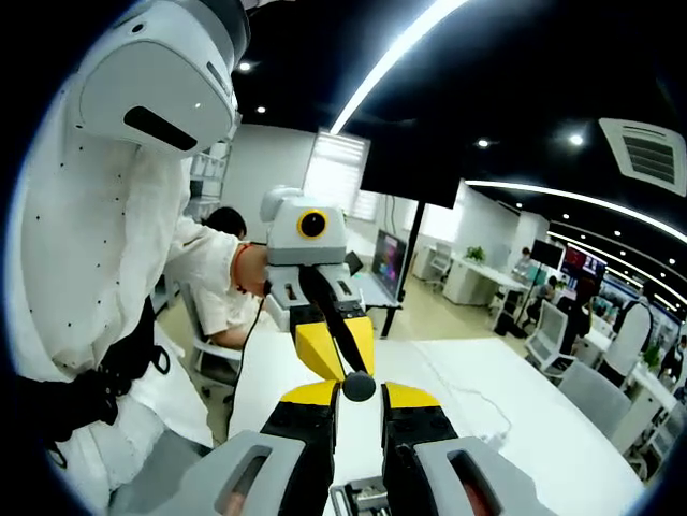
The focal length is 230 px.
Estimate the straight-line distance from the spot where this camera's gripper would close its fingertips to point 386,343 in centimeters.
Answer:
70.7

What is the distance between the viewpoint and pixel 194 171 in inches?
61.42

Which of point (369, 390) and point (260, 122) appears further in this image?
point (260, 122)

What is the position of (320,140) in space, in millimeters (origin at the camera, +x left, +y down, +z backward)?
(702, -2744, -4045)

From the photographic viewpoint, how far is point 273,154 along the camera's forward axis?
3.85 metres

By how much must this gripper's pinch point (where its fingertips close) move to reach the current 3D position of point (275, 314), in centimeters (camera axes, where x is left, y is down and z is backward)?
(6.7, -3.0, -4.7)

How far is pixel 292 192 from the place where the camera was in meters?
0.20

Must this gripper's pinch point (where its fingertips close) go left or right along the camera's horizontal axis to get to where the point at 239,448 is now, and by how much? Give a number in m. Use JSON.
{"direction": "left", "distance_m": 0.036}

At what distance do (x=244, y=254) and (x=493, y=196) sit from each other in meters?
6.49

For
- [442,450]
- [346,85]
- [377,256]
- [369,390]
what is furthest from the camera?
[346,85]

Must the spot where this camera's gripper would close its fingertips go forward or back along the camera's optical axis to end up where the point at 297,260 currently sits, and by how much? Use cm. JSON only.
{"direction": "forward", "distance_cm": 8.2}

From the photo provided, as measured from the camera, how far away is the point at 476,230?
17.292ft

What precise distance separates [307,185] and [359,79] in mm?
2547

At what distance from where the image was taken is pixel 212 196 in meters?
2.52

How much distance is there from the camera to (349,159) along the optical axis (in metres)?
4.33

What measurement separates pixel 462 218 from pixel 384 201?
2068 mm

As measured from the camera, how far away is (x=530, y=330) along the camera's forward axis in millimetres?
3336

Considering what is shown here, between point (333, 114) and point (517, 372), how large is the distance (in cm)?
422.8

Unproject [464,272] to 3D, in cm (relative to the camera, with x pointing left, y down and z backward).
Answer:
(-193.6, -3.7, -371.1)

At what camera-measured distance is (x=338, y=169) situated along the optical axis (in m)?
4.35

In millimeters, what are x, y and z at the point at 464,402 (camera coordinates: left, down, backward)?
(-329, 385, -551)

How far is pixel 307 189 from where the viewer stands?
432.9cm

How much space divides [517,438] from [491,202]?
6.20 m

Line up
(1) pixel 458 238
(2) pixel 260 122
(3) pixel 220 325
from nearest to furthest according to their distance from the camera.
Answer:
(3) pixel 220 325
(2) pixel 260 122
(1) pixel 458 238

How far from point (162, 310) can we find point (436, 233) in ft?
17.30

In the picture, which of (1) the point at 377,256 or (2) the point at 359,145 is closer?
(1) the point at 377,256

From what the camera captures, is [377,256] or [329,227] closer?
[329,227]
